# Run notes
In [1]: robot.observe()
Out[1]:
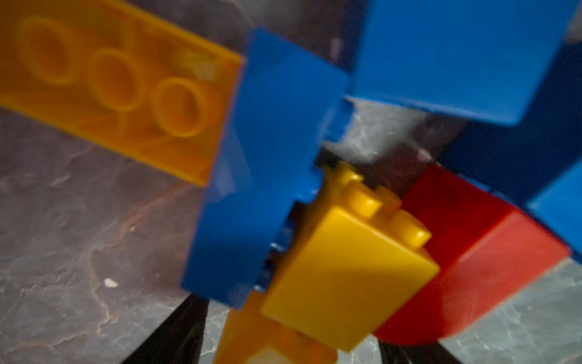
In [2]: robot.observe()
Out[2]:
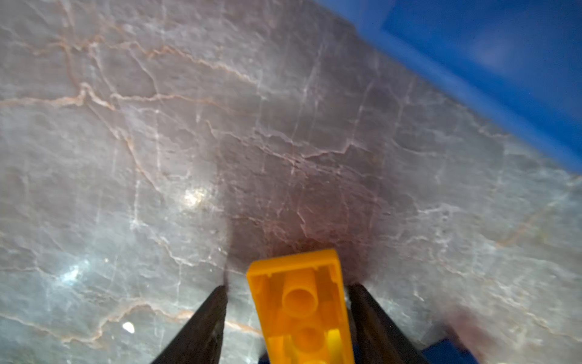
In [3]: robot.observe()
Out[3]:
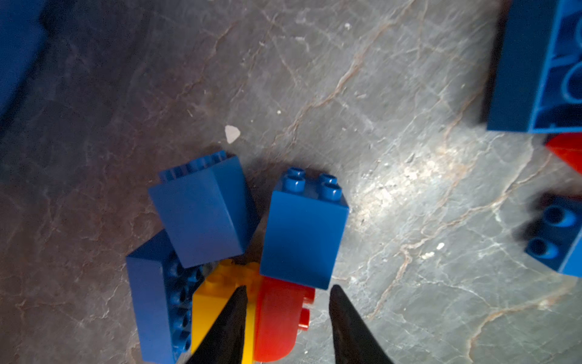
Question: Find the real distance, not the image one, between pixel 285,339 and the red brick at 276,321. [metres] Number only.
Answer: 0.010

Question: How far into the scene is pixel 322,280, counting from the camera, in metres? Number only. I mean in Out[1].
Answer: 0.054

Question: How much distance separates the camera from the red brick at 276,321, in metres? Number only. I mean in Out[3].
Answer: 0.098

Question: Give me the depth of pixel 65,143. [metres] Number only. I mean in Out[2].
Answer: 0.086

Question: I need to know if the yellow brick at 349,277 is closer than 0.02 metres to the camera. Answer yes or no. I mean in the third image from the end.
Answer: No.

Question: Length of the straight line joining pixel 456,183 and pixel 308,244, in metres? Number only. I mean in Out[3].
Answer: 0.083

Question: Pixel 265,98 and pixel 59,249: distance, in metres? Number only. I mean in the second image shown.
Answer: 0.121

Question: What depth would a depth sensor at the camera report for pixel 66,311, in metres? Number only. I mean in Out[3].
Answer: 0.158

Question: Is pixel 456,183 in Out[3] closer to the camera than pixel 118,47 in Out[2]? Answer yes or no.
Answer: No.

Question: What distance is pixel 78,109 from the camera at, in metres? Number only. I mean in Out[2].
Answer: 0.083

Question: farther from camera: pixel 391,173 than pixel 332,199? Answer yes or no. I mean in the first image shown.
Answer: Yes.

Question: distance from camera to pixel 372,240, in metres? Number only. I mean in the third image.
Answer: 0.117

